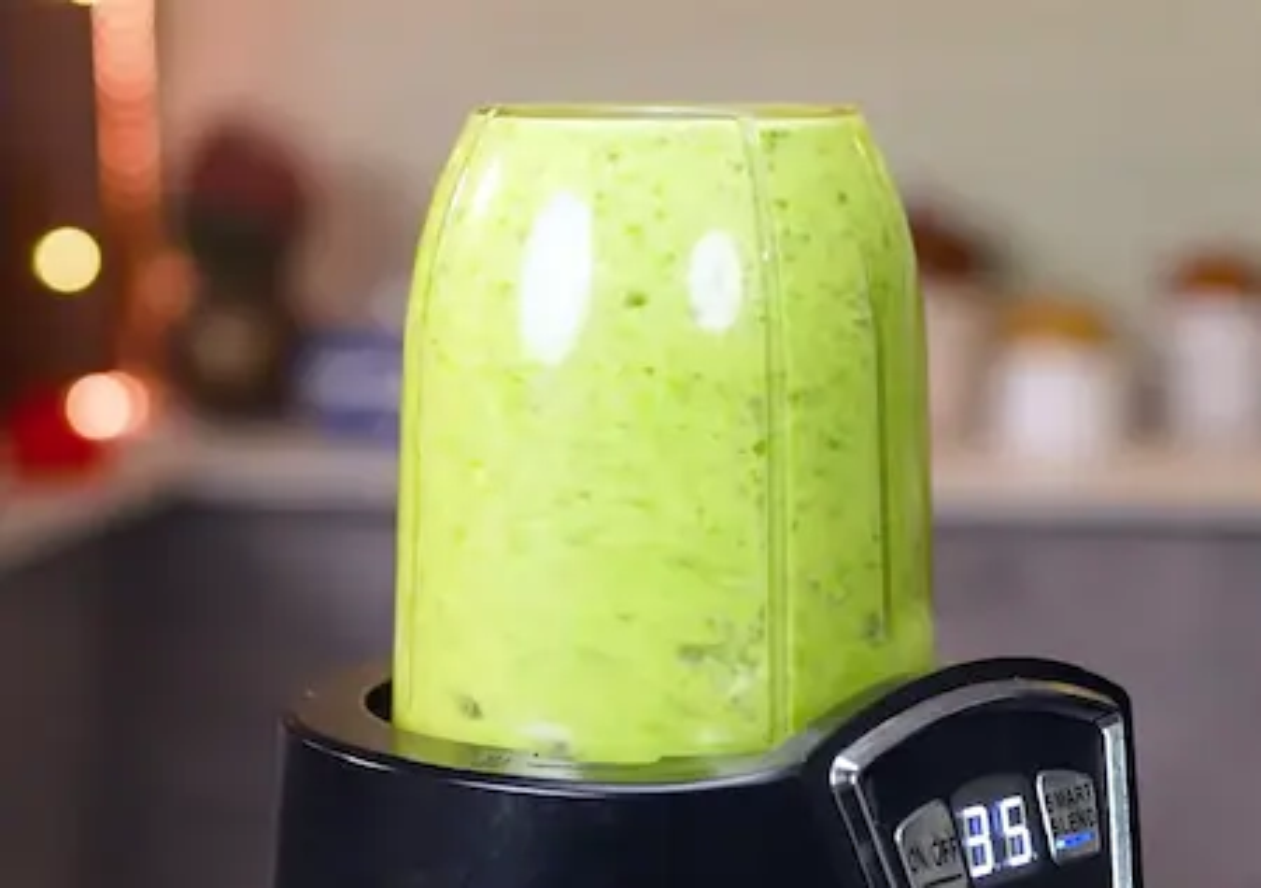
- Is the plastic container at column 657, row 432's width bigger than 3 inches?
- yes
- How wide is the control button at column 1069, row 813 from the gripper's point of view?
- 0.4 inches
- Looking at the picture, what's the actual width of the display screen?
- 0.6 inches
